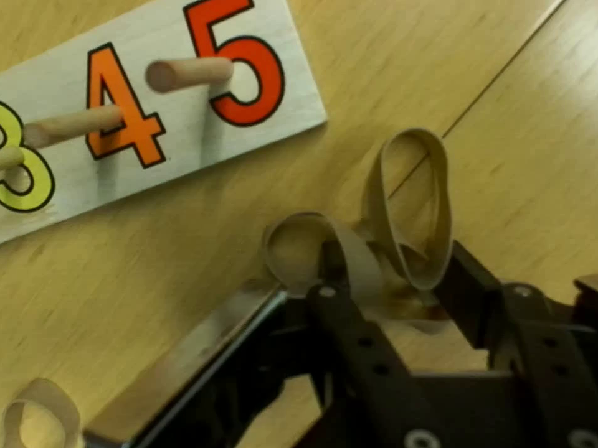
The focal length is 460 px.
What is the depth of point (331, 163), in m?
0.163
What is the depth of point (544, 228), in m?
0.162
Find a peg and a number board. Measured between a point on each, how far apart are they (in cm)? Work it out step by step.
Peg: pixel (173, 75), depth: about 10.8 cm
Number board: pixel (189, 128), depth: about 15.4 cm
Gap across the image: about 0.9 cm
Depth gap = 15.4 - 10.8 = 4.6 cm
Total distance = sqrt(gap across the image^2 + depth gap^2) = sqrt(0.9^2 + 4.6^2) = 4.7 cm
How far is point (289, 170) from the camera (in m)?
0.165
